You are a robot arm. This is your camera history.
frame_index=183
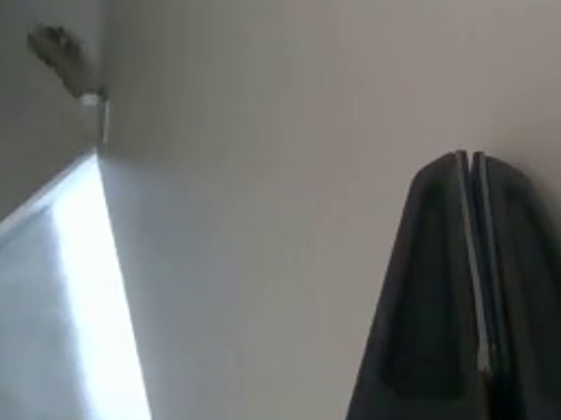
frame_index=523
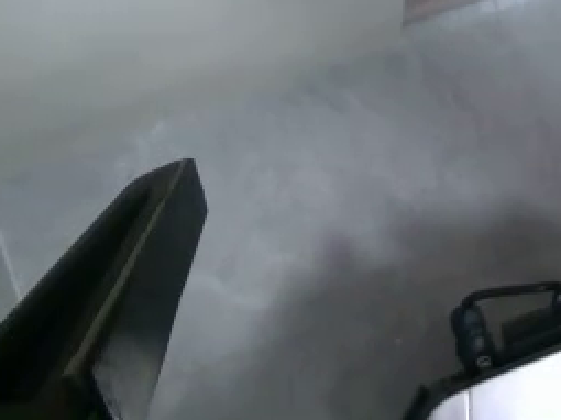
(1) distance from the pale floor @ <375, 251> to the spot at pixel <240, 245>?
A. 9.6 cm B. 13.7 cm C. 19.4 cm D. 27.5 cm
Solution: B
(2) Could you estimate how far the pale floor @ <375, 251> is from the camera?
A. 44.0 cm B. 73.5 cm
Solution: B
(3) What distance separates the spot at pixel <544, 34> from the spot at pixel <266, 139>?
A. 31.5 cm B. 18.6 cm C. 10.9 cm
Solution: A
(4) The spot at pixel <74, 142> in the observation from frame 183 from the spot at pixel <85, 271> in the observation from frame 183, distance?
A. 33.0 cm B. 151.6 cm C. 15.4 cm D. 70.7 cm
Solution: C
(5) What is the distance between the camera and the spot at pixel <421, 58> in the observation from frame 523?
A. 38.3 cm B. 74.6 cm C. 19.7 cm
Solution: B
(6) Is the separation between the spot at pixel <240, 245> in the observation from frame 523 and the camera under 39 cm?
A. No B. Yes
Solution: A
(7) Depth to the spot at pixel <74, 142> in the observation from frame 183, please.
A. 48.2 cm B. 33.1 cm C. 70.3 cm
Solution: C
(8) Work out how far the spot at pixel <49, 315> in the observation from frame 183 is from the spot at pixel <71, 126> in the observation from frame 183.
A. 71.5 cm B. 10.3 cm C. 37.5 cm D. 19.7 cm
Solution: D
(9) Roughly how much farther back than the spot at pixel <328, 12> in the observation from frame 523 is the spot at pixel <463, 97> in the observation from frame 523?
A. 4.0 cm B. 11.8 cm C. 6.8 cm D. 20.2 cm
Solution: D
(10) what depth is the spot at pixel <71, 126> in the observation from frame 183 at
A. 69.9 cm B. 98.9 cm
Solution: A
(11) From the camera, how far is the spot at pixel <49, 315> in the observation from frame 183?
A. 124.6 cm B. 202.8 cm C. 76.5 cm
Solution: C
